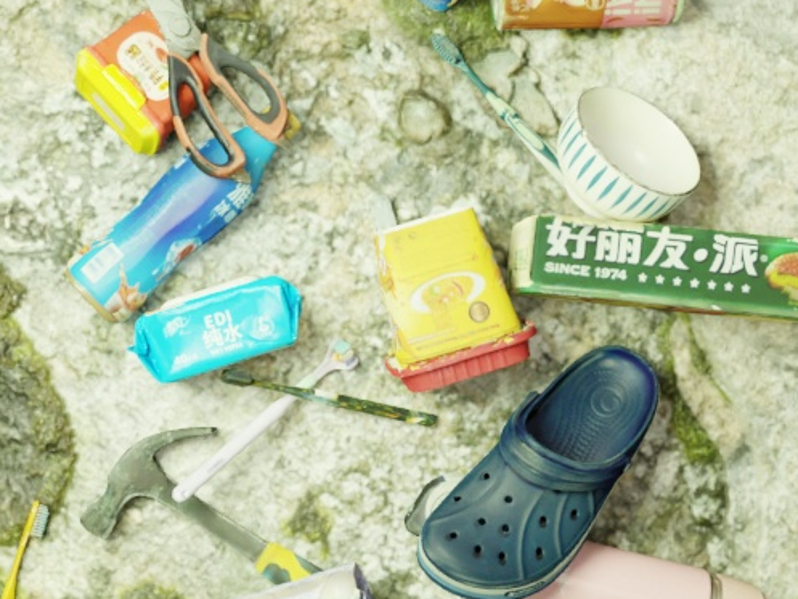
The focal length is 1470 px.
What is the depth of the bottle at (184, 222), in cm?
117.0
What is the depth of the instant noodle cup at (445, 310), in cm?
114.9
